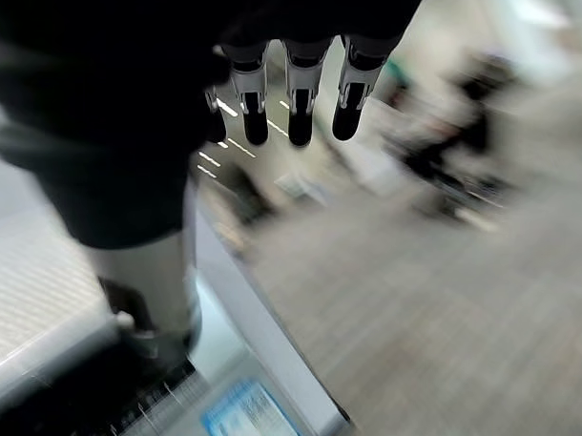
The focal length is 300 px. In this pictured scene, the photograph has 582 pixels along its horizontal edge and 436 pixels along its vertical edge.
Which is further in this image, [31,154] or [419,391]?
[419,391]

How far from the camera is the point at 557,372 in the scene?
0.884m

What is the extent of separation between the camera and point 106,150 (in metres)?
0.071

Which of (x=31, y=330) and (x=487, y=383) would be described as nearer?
(x=31, y=330)

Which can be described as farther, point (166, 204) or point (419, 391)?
point (419, 391)

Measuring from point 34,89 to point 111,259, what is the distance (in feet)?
0.280

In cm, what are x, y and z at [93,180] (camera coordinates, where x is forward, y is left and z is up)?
(7.7, 5.2, 1.0)

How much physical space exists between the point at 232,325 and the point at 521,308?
4.431 feet

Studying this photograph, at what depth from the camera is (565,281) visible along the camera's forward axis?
4.051 feet

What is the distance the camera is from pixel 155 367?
239 mm

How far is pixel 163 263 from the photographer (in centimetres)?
12.8

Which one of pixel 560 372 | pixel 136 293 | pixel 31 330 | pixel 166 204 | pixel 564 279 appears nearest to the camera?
pixel 166 204

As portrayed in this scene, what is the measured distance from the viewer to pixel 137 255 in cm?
11.6

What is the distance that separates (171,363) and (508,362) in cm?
116.9

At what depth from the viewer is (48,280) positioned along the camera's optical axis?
33.9cm

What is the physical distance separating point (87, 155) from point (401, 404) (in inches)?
49.48

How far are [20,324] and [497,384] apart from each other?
1193mm

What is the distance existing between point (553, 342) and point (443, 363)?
0.341 meters

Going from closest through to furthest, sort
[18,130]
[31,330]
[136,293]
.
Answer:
[18,130] → [136,293] → [31,330]

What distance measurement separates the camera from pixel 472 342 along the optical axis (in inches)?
45.54

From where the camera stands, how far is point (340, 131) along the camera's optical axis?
0.571 ft

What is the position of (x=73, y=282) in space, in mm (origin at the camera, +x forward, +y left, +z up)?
(353, 266, -79)

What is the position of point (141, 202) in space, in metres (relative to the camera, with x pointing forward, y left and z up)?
(0.091, 0.046, 0.005)
